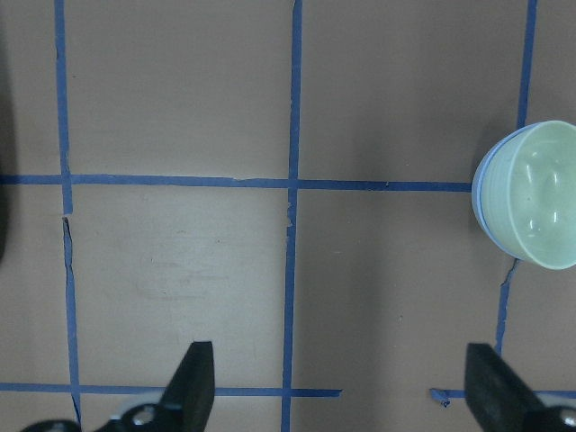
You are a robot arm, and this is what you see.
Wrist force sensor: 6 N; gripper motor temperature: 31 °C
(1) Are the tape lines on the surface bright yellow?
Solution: No, they're dark blue.
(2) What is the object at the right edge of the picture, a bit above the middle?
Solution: It is a round bowl or cup, pale green inside and blue outside.
(3) From this vantage point, how far off is point <455, 248>? (Unit: centimeters) Round it. Don't use digits.
Solution: Forty-seven centimetres.
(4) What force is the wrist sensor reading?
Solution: The wrist force sensor reads 6 N.
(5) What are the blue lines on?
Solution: The flat grey-brown surface.
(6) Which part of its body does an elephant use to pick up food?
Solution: Its trunk.
